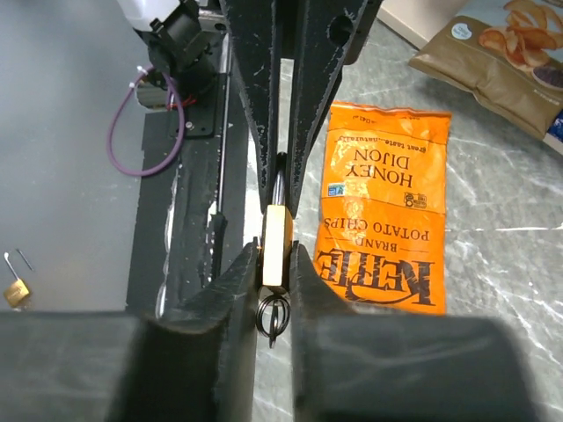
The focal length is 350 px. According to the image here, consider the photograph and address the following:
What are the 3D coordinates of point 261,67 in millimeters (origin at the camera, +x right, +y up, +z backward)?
(-9, 49, -120)

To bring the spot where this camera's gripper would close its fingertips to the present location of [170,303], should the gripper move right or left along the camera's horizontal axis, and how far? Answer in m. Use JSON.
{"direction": "left", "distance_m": 0.150}

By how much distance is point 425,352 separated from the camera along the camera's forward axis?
0.102 feet

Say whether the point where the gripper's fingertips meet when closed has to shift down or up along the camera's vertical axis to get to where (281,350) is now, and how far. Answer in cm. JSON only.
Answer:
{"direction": "down", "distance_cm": 15.5}

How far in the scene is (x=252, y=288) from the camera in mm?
108

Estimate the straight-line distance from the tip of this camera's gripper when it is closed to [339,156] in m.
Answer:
0.328

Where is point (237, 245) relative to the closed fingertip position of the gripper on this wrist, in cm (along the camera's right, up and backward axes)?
(-6.4, -3.2, -32.5)

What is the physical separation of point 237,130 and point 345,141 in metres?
0.170

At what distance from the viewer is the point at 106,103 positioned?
1.850 ft

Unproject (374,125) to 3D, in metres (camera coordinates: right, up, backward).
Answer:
(0.117, 0.114, -0.470)

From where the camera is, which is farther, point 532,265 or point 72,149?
point 72,149

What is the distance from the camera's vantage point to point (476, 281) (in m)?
0.424

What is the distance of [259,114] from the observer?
0.422ft

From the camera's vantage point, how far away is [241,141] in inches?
20.51

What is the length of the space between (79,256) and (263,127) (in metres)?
0.468

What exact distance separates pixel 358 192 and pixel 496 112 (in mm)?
205

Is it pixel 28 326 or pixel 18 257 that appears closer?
pixel 28 326

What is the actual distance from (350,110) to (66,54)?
0.514 m

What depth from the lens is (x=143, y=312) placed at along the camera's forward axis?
45.3 cm

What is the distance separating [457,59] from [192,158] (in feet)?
1.286

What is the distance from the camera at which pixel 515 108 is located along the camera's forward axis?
42.6cm

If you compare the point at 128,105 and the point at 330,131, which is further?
the point at 128,105

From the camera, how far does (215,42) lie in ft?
1.871

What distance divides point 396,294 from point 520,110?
0.275 metres

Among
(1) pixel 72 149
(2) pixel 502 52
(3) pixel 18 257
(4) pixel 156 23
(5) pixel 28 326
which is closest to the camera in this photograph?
(5) pixel 28 326

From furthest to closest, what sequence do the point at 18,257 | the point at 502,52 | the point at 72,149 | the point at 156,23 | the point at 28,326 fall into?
the point at 72,149, the point at 18,257, the point at 502,52, the point at 156,23, the point at 28,326

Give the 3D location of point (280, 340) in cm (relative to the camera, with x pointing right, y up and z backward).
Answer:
(-1.0, -16.3, -42.9)
